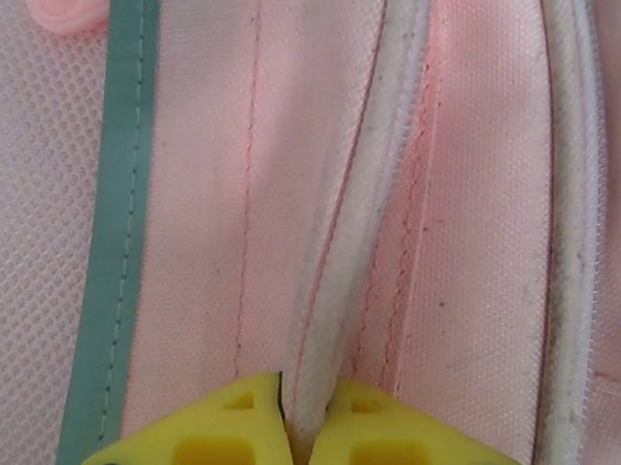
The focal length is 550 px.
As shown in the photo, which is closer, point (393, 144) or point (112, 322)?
point (393, 144)

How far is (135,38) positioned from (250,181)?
0.125ft

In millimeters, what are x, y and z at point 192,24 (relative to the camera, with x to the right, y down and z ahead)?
(-23, -41, 106)

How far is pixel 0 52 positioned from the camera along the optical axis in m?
0.115

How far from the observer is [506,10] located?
9.8 cm

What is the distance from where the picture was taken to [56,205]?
0.112m

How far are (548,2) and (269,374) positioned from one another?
0.083 metres

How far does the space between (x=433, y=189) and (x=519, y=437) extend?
0.043m

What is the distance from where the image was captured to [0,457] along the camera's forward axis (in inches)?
4.27

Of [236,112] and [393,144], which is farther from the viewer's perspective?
[236,112]

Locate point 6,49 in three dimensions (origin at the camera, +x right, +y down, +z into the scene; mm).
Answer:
(-66, -39, 115)

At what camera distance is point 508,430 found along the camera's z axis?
9.1cm

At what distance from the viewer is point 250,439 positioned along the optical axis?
0.235ft

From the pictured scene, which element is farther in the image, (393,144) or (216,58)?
(216,58)

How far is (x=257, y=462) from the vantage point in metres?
0.066

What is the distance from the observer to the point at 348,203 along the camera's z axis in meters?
0.078

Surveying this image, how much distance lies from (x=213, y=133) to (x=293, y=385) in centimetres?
5.1

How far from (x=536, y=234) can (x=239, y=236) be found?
5.2 centimetres

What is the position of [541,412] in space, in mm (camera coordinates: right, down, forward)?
(38, 30, 93)

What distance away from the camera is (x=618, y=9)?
11.7 centimetres

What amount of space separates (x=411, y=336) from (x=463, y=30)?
0.056 metres
